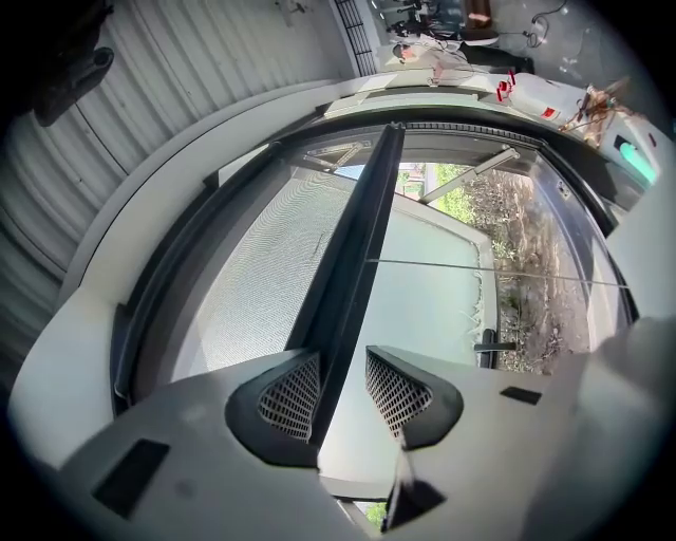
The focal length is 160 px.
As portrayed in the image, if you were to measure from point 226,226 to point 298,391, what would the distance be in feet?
1.379

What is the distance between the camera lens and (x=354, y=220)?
0.146 meters

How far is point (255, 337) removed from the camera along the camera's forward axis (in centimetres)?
30.6

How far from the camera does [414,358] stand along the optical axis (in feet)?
0.279

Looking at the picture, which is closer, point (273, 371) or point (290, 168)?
point (273, 371)

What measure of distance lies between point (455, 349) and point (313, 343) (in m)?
0.404

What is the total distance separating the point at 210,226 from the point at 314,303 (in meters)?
0.371

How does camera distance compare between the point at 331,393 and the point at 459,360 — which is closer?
the point at 331,393

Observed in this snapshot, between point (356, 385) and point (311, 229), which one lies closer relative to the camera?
point (356, 385)

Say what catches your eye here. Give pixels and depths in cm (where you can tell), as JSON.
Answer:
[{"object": "bar", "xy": [359, 243], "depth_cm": 13.8}, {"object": "thin cord", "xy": [475, 268]}]

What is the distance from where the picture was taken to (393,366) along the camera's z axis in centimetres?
8.2

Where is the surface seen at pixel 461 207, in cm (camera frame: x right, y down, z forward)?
(138.7, -71.9, 151.4)

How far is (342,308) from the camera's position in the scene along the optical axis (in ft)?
0.394

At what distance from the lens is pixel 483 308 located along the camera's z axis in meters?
0.376

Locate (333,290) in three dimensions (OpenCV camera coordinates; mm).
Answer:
(-6, 16, 125)

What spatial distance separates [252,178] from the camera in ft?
1.268

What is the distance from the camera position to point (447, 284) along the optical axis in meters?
0.403

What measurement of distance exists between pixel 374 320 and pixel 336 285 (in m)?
0.256
